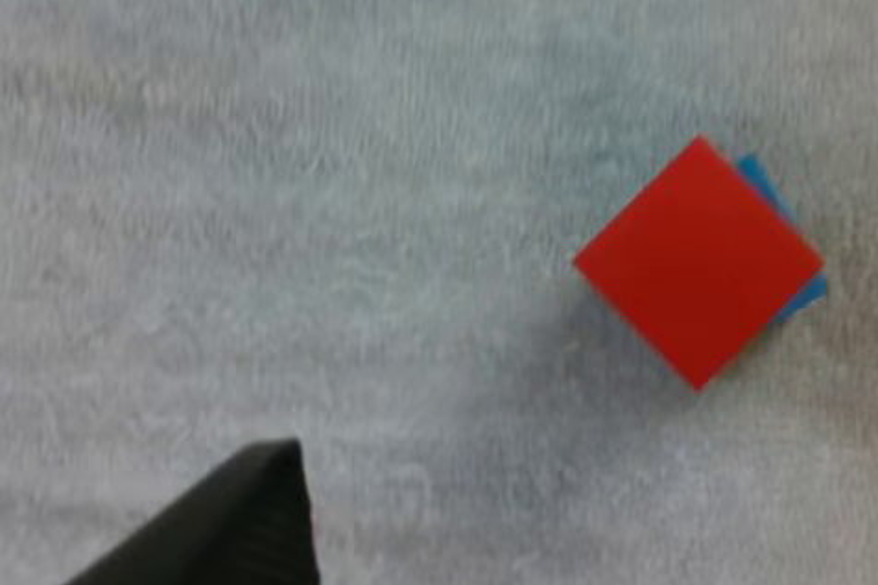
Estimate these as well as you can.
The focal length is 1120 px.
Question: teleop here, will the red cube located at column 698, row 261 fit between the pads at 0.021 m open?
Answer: no

